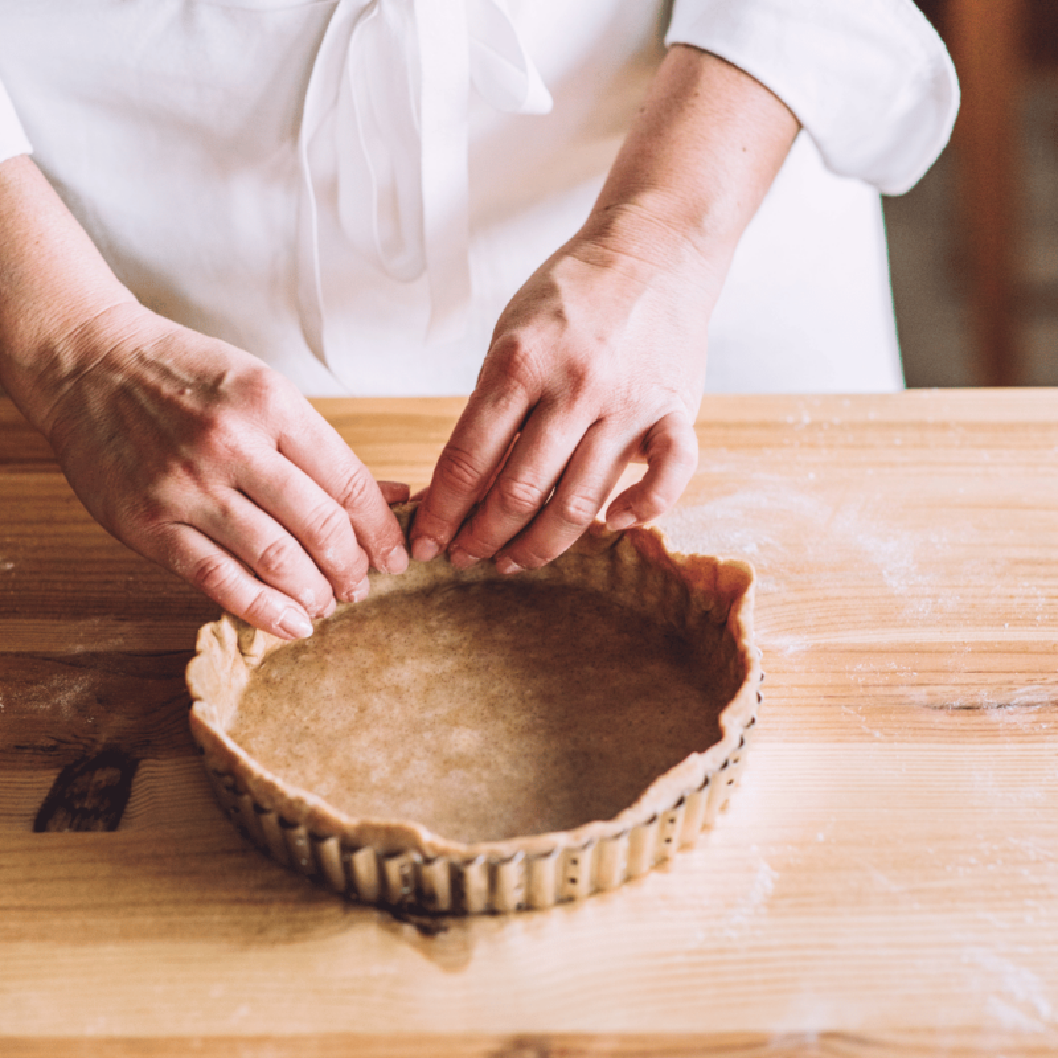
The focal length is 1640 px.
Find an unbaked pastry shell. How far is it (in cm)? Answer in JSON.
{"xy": [509, 860], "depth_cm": 61.9}
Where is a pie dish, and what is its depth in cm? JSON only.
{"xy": [489, 726], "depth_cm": 71.0}
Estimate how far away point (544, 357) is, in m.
0.735
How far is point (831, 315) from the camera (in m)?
1.009
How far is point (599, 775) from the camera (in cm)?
68.6
